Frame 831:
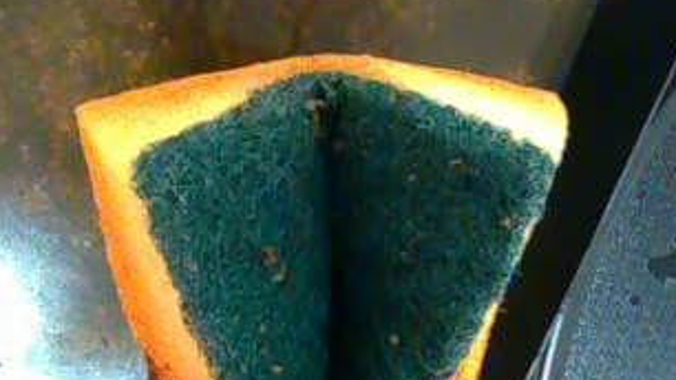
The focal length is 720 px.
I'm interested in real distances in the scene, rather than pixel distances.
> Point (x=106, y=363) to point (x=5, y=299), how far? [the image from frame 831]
3.2 cm
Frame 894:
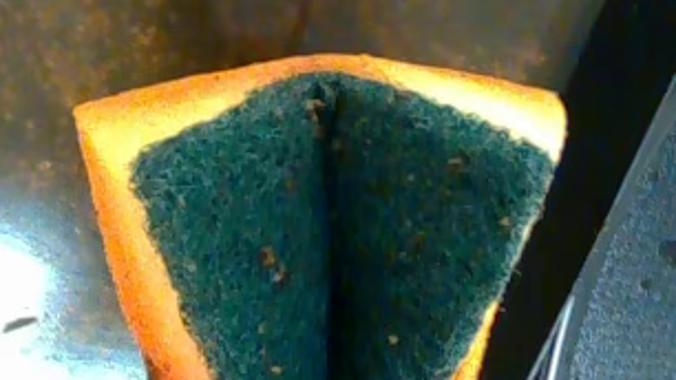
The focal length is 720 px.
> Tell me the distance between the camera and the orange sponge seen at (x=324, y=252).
8.1 cm
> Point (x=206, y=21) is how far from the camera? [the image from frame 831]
18.4 cm
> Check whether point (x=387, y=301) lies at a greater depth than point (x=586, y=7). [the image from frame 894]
No
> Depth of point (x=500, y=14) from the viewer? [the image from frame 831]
20.3 cm
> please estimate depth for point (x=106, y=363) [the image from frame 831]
19.6 cm
